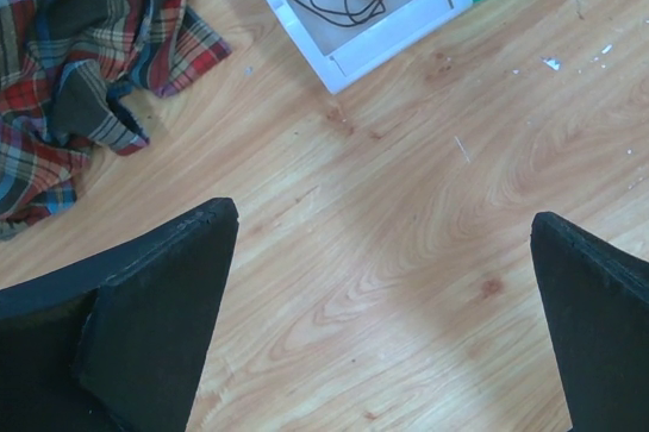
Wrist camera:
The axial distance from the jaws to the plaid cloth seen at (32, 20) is nineteen centimetres.
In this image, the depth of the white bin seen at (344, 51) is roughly thirty-five centimetres.
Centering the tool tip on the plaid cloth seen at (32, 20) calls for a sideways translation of twenty-three centimetres to the left.
